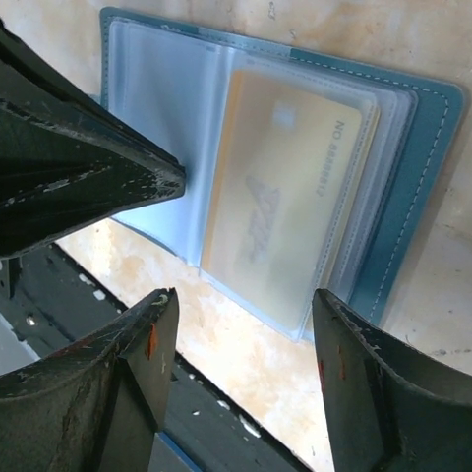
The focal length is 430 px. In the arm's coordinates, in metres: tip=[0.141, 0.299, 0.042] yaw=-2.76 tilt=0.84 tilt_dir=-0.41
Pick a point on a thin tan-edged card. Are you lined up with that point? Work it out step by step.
Thin tan-edged card: pixel (291, 132)
Spot straight below the gripper: (276, 278)
Error right in the picture ≈ 0.004 m
Error up in the picture ≈ 0.056 m
Picture right, in the arm's axes = (cos(yaw), sin(yaw)) = (cos(-2.76), sin(-2.76)) = (-0.928, -0.372)
Picture up, in the arm's axes = (-sin(yaw), cos(yaw)) = (0.372, -0.928)
Move = error right · picture right + error up · picture up = 0.004 · (-0.928, -0.372) + 0.056 · (0.372, -0.928) = (0.017, -0.053) m
New position = tip + move = (0.141, 0.299) + (0.017, -0.053) = (0.158, 0.246) m
Distance to move = √(0.017² + (-0.053)²) = 0.056 m
Lined up (within 0.02 m)? 0.056 ≥ 0.02, so no
